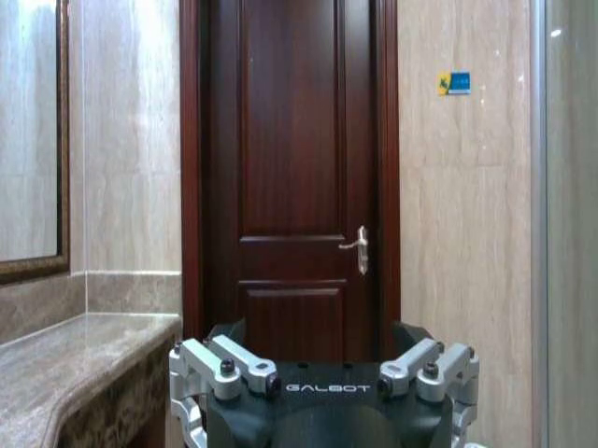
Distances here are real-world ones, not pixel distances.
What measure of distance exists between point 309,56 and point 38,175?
1141mm

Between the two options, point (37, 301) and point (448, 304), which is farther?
point (448, 304)

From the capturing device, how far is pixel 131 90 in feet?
3.941

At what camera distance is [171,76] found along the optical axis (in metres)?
1.203

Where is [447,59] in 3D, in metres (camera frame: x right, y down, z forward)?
(0.563, -0.495, 1.197)

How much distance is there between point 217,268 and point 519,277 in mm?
1198

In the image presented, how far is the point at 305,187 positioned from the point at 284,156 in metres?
0.131

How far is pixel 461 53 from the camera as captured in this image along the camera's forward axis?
3.928 feet

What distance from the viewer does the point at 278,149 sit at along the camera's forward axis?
4.226 ft

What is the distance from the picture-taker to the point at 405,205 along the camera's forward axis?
46.55 inches

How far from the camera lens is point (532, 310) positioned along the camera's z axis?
1.161 m

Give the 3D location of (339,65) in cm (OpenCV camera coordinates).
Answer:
(15.1, -51.3, 129.3)

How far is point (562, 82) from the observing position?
45.61 inches

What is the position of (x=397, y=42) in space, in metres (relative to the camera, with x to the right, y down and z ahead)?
(0.364, -0.539, 1.186)

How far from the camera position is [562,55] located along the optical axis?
116.0cm

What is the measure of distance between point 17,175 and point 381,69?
4.781 feet

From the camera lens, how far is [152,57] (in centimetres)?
120.5

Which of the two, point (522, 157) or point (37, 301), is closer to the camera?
point (37, 301)

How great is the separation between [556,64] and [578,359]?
846mm

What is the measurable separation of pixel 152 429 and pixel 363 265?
89.5 centimetres
